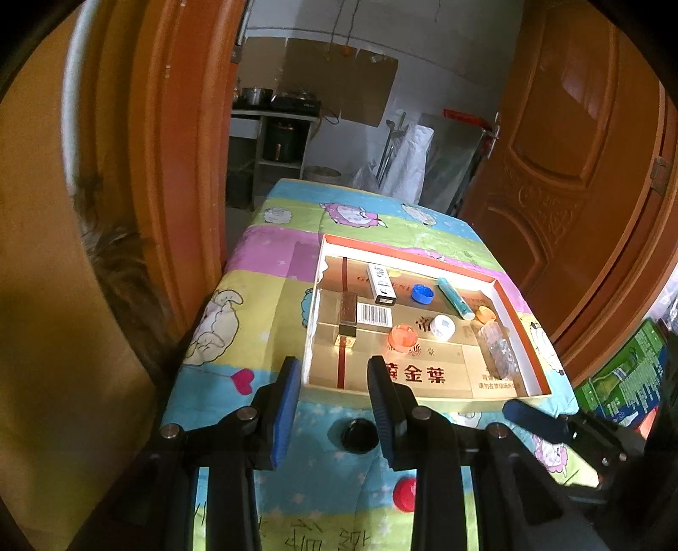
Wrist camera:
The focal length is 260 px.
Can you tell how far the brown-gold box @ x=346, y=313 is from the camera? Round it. 26 centimetres
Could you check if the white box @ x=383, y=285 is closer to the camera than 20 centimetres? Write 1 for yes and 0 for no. 0
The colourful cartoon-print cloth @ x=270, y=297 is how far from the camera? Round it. 29 centimetres
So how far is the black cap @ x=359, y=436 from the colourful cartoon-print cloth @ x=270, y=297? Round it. 18 centimetres
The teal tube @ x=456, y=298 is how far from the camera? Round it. 34 centimetres
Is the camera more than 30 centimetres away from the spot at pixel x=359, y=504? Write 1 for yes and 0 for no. 0
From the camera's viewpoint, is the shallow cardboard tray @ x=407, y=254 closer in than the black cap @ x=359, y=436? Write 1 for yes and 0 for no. 0
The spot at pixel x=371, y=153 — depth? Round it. 194 centimetres
